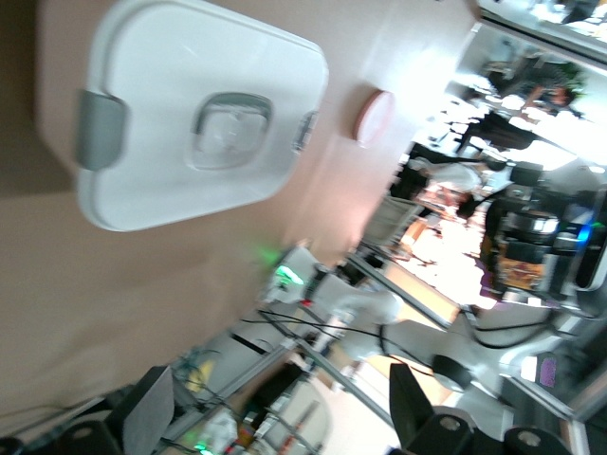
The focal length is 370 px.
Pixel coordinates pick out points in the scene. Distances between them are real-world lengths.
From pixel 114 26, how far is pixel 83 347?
0.614m

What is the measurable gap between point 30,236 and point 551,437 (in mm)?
569

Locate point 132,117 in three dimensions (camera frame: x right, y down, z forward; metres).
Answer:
(-0.150, -0.099, 0.315)

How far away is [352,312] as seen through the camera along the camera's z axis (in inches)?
44.13

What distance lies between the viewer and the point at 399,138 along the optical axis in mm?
1485

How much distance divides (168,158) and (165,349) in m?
0.701

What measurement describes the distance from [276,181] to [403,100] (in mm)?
894

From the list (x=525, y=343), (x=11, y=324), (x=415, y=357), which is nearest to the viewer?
(x=11, y=324)

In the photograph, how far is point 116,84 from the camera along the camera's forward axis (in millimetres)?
288

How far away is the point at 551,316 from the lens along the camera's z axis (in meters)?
0.646

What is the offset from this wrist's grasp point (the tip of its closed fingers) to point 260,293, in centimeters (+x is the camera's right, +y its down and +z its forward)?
(-14.4, 14.4, 106.4)

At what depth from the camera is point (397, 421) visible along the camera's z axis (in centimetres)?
13.5

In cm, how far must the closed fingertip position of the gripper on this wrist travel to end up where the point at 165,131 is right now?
27.6

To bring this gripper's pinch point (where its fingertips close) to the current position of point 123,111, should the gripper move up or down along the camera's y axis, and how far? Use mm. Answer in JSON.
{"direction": "up", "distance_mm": 163}

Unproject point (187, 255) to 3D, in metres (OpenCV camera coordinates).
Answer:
(-0.251, 0.050, 0.773)

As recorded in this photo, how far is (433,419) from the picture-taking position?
4.19 inches

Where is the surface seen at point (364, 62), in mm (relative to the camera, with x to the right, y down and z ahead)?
(143, -419, 904)

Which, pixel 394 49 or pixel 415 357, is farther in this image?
pixel 394 49

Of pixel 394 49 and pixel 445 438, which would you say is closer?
pixel 445 438

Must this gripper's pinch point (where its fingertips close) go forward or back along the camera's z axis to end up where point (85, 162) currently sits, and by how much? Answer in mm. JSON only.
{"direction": "forward", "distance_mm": 142}

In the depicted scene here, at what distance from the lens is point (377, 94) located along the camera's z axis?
1057mm

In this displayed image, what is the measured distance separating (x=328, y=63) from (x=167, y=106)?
1.776 ft

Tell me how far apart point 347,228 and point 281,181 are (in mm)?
1070

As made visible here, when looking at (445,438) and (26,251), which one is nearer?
(445,438)

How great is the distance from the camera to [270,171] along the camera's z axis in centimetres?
54.3

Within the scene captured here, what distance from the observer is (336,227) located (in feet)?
4.823

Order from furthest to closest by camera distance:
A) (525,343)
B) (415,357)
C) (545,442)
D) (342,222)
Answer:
(342,222), (415,357), (525,343), (545,442)
